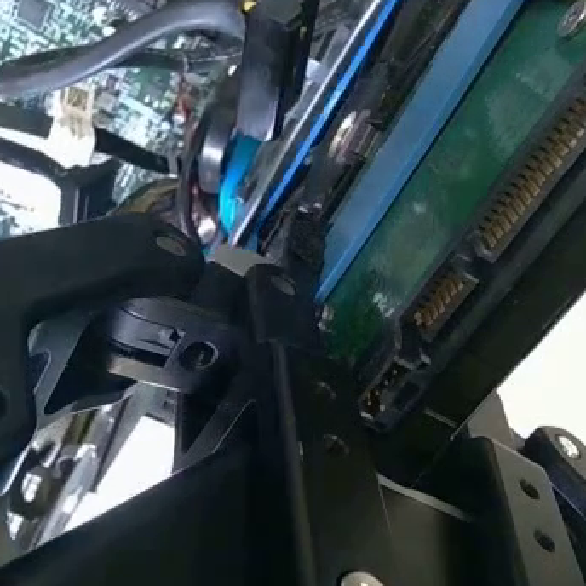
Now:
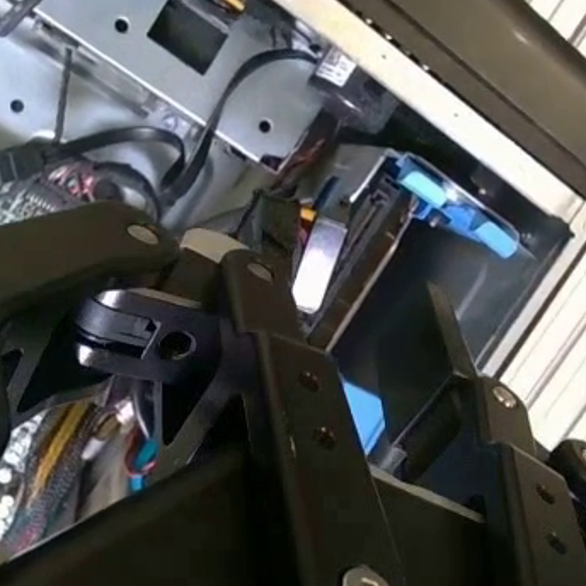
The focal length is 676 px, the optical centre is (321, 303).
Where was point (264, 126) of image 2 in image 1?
out of view
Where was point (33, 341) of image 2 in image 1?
on the gripper
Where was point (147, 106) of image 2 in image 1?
out of view
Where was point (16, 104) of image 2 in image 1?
out of view
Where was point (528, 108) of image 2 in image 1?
out of view
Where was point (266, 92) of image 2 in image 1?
out of view
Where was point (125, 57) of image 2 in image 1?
out of view
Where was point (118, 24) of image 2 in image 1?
out of view
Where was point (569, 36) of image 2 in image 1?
out of view
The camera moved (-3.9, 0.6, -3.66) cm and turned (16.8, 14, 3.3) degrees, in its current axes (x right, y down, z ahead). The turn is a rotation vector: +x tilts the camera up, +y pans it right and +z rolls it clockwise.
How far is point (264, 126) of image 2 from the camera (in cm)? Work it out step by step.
In image 1: out of view, so can't triangulate
Estimated depth ≈ 25.7 cm
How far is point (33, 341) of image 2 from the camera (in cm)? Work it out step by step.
In image 1: it moves with the camera, so can't triangulate
Estimated depth ≈ 8.6 cm
